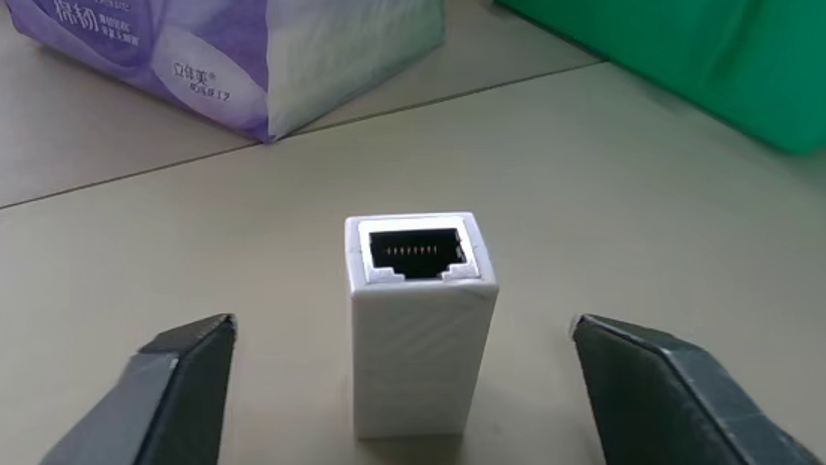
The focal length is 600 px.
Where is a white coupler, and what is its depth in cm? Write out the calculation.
Location: (415, 327)
Opposite edges: (351, 328), (491, 321)
Size in the image = √((491 - 351)² + (328 - 321)²) = 140 px
True size ≈ 2.0 cm
Distance from the camera = focal length × true size / size in the image = 600 × 2.0 / 140 = 8.6 cm
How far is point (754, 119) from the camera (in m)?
0.168
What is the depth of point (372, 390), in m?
0.095
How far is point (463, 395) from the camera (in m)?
0.097
